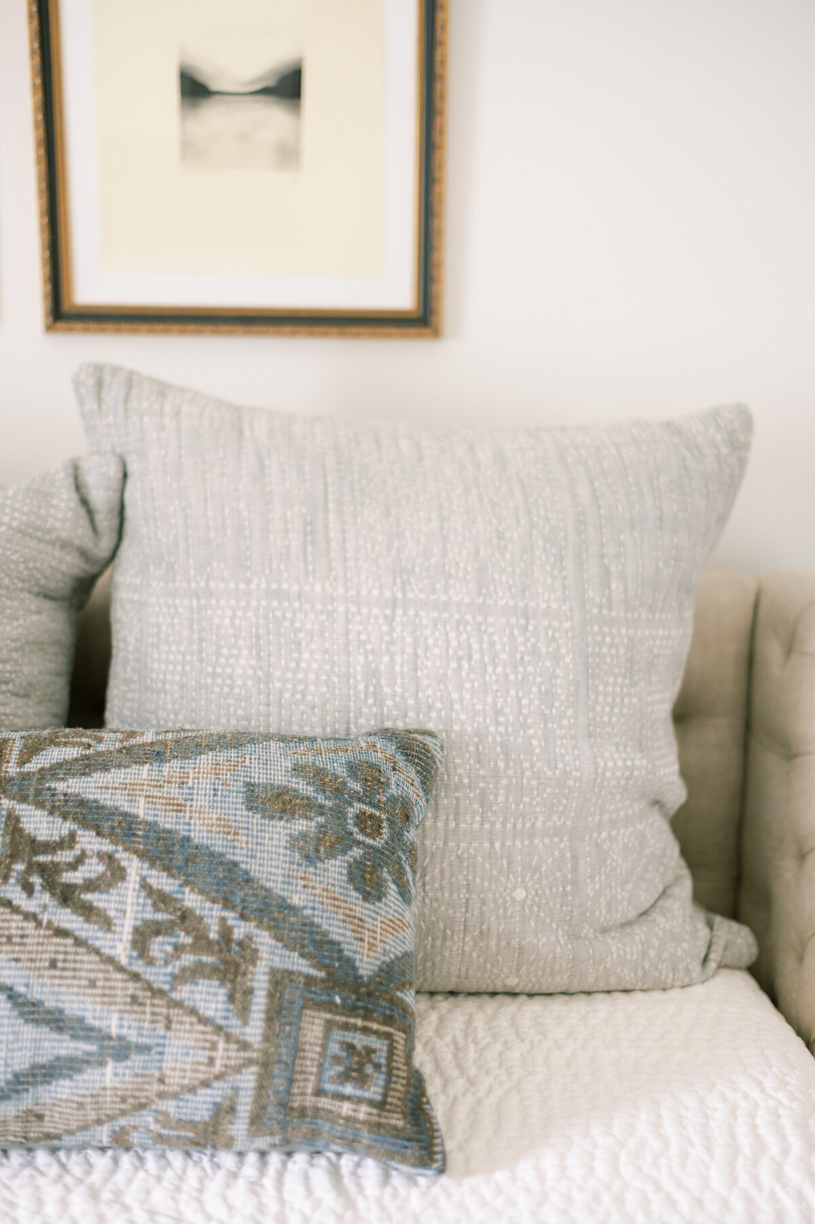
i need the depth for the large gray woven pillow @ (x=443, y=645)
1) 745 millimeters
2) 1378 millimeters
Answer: 1
